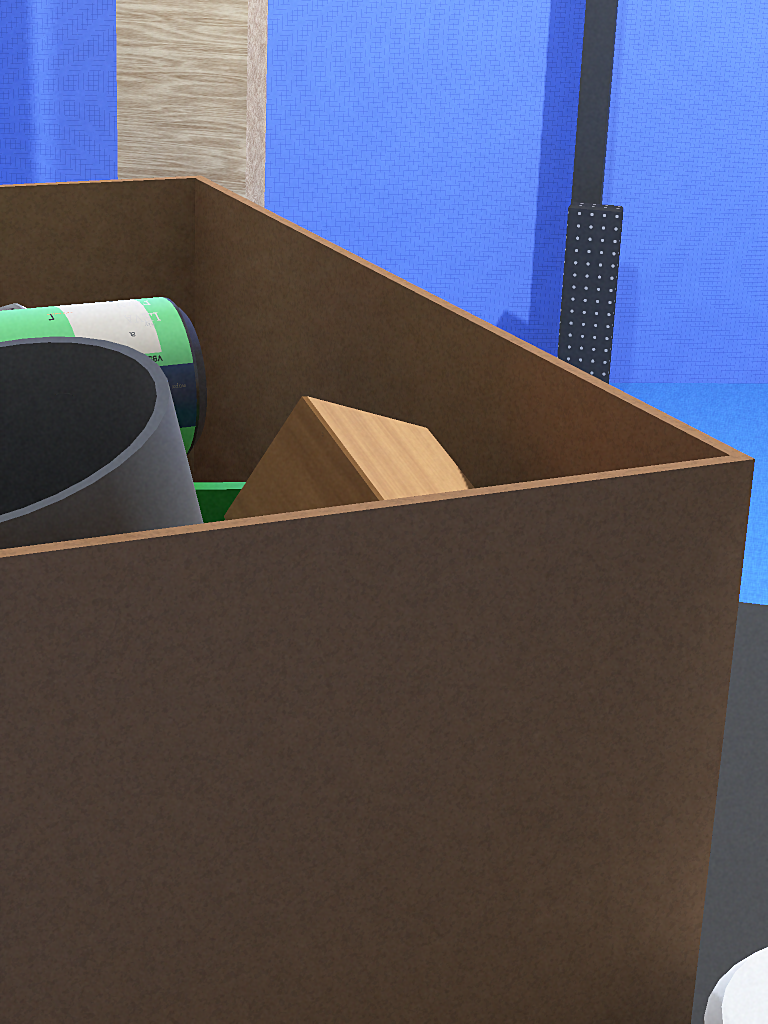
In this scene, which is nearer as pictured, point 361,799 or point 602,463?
point 361,799

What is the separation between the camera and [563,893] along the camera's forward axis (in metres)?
0.474

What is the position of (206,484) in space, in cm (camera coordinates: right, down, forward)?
(-5.5, -0.8, 57.9)

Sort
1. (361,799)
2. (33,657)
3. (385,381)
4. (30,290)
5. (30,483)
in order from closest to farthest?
1. (33,657)
2. (361,799)
3. (30,483)
4. (385,381)
5. (30,290)

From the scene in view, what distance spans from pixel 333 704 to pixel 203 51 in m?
2.447

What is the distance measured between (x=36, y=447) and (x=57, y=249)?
0.287 meters

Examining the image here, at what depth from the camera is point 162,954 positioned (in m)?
0.426

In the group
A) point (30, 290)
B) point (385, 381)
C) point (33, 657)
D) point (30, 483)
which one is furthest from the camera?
point (30, 290)

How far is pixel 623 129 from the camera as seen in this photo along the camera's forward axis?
3.348 m

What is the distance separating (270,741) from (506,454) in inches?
6.52

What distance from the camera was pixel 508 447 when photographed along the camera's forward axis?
1.822 feet

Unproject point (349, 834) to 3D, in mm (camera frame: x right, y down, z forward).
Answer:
(-8, 75, 438)

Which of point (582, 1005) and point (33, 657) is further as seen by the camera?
point (582, 1005)

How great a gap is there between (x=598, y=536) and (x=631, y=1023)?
14.4cm

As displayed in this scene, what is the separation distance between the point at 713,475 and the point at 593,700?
62 millimetres

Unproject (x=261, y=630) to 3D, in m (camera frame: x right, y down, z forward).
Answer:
(-0.027, 0.026, 0.409)

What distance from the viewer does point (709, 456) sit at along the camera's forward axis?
0.463 meters

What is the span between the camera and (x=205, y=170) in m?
2.809

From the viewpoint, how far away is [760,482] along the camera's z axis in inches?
118.58

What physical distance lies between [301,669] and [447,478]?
114 mm

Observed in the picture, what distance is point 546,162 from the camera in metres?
3.353

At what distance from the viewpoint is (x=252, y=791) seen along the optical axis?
42.2cm
